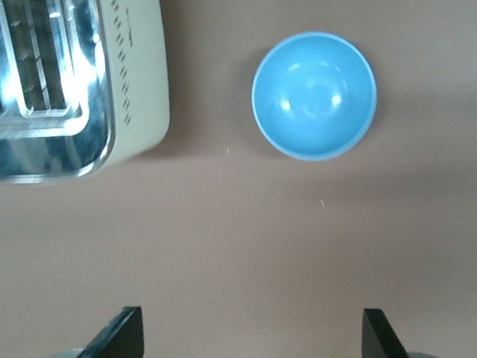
Operator: How far apart sideways are the gripper tips and the blue bowl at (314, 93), and in what direction?
Robot: 56 mm to the right
Operator: Tell me how much farther the gripper must advance to line up with the blue bowl.
Robot: Around 294 mm
